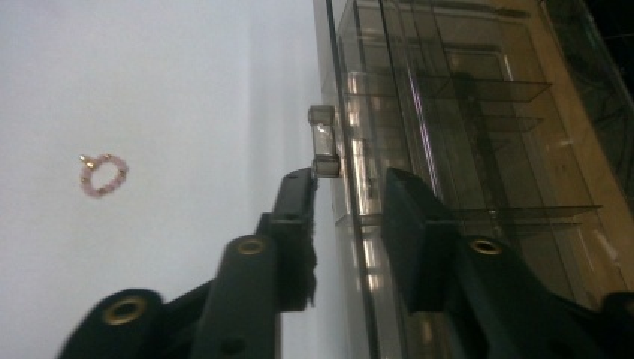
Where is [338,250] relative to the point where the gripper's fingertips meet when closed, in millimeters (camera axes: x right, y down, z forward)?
(6, 41, 106)

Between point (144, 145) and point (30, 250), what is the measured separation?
8.7cm

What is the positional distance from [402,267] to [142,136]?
205 mm

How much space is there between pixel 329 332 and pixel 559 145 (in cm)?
19.3

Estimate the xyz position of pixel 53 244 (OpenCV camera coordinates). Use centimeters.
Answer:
(-15.6, 3.9, 19.1)

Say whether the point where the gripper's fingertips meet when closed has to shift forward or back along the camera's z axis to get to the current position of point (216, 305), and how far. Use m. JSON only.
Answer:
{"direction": "back", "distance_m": 0.056}

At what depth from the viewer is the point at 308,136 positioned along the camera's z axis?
0.25 m

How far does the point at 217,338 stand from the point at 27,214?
21.4 centimetres

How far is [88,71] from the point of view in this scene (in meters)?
0.23

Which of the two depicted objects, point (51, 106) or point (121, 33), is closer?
point (51, 106)

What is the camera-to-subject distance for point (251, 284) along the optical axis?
0.199ft

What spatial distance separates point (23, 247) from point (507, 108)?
1.063ft

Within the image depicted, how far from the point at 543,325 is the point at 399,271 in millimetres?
38

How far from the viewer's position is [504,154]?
22.4 centimetres

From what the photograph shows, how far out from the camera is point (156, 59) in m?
0.25

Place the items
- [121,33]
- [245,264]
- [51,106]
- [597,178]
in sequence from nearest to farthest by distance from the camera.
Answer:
[245,264] → [597,178] → [51,106] → [121,33]

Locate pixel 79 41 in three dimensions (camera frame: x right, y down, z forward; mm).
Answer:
(-177, -104, 242)

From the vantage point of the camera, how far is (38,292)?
0.18 meters

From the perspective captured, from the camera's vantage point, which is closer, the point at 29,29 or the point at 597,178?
the point at 597,178

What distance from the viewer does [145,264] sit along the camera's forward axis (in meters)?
0.20

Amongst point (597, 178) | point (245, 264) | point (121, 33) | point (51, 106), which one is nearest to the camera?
point (245, 264)

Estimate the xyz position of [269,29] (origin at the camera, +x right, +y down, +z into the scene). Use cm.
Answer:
(-4.0, -12.8, 27.7)

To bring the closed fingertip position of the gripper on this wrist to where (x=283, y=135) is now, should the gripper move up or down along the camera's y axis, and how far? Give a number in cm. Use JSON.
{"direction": "up", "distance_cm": 3.9}

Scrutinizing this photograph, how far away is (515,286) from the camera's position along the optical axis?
0.06 metres

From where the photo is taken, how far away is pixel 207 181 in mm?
220

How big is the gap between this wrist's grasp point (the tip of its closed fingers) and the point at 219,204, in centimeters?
12.7
